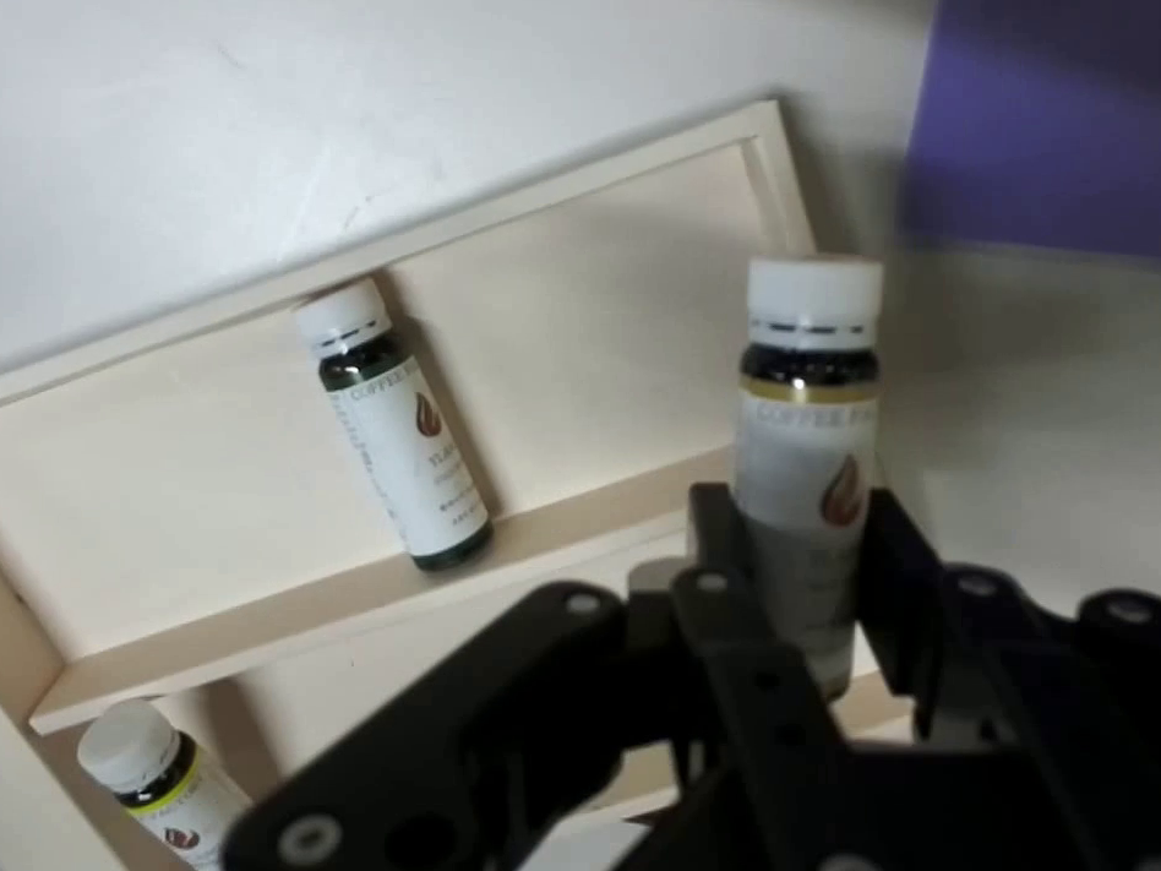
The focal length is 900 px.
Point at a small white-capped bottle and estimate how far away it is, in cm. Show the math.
Location: (807, 418)
Opposite edges: (733, 470), (880, 483)
Size in the image = sqrt((880 - 733)^2 + (483 - 470)^2) = 148 px
True size ≈ 2.7 cm
Distance from the camera = focal length * true size / size in the image = 900 * 2.7 / 148 = 16.4 cm
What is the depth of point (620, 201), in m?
0.232
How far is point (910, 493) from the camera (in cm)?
26.3
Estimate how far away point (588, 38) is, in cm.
21.9
